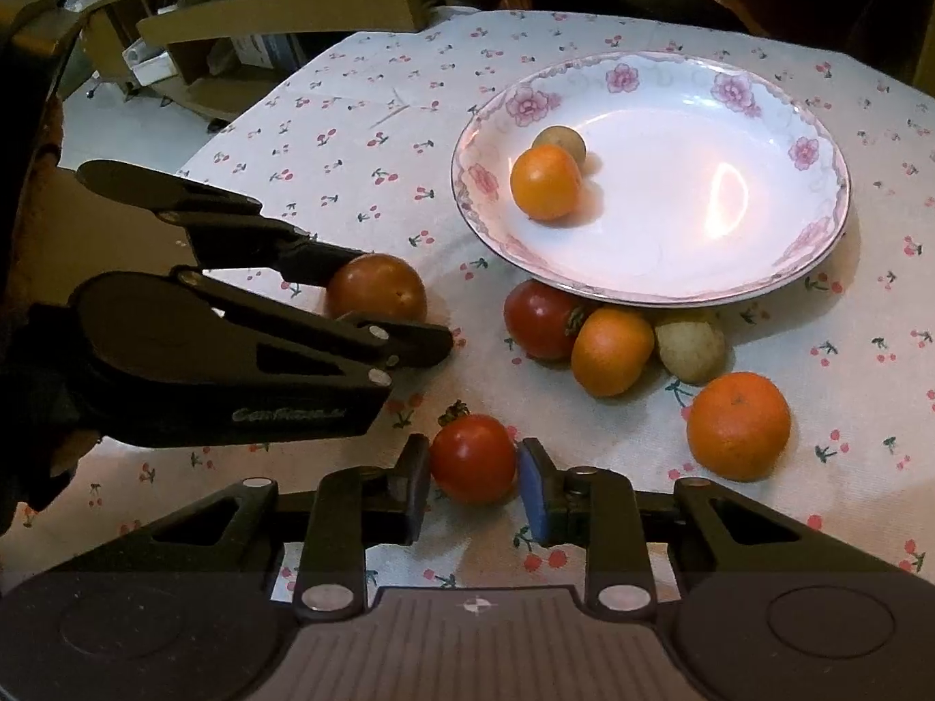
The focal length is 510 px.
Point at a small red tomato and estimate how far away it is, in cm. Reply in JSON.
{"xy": [472, 457], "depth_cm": 13.5}
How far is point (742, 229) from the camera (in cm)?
20.2
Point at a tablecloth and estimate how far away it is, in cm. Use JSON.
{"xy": [366, 132], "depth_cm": 31.2}
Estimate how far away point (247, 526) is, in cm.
7.0
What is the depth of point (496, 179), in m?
0.23
